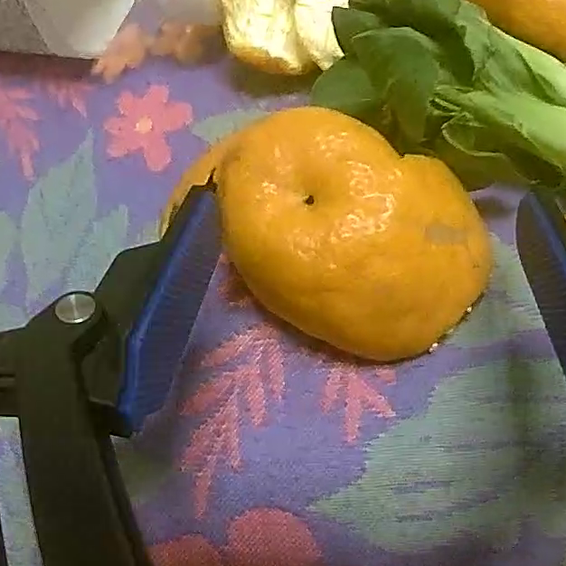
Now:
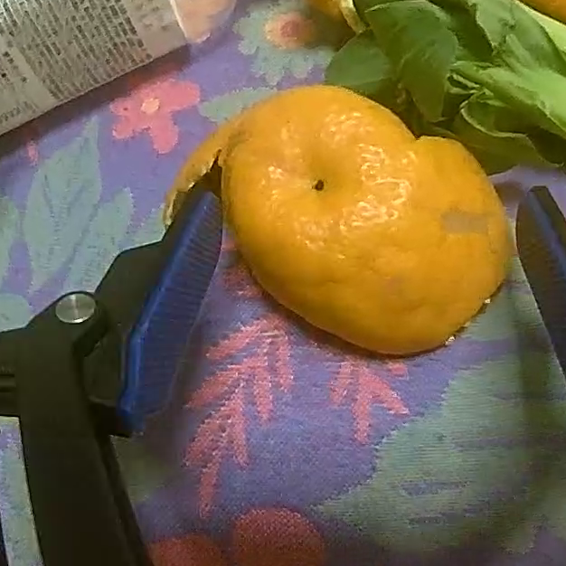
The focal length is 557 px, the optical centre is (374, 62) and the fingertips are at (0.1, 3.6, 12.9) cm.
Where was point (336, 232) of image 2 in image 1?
[327, 243]
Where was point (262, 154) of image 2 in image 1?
[256, 170]
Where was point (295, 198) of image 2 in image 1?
[287, 211]
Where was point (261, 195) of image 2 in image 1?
[255, 209]
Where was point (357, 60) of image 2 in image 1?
[345, 81]
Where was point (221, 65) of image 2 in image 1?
[213, 88]
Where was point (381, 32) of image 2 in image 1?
[364, 57]
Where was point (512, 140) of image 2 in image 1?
[490, 159]
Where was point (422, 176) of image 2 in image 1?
[407, 191]
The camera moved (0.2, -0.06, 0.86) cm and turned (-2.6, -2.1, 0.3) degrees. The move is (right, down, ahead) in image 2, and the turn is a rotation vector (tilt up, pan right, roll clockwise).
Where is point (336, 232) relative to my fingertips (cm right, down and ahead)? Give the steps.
Same point in image 1: (327, 243)
Lens distortion: too large to triangulate
Depth by eye: about 10.9 cm
Right of the camera = (x - centre x) * depth / focal length = (336 - 374) * 10.9 / 557 = -0.7 cm
Down from the camera = (y - centre y) * depth / focal length = (232 - 62) * 10.9 / 557 = 3.3 cm
Offset = (right, down, depth) - fingertips = (-0.7, 3.3, 10.9) - (0.1, 3.6, 12.9) = (-0.8, -0.3, -2.0) cm
Between the fingers? yes
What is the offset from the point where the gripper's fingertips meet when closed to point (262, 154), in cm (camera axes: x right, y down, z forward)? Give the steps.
Same point in image 1: (256, 170)
Lens distortion: small
Corrected for the turn = (256, 170) rotated by (2.6, 2.1, -0.3) degrees = (278, 144)
Disparity in x = 278 - 262 = 16 px
Pixels from centre = 278 - 374 = -96 px
Depth = (focal length * move right - pixels from centre * move ahead) / disparity = (557 * 0.2 - (-96) * 0.86) / 16 = (111.4 - (-82.56)) / 16 = 193.96 / 16 = 12.1 cm
Right of the camera = (x - centre x) * depth / focal length = (262 - 374) * 12.1 / 557 = -2.4 cm
Down from the camera = (y - centre y) * depth / focal length = (154 - 62) * 12.1 / 557 = 2.0 cm
Offset = (right, down, depth) - fingertips = (-2.4, 2.0, 12.1) - (0.1, 3.6, 12.9) = (-2.5, -1.6, -0.8) cm
Between the fingers? maybe
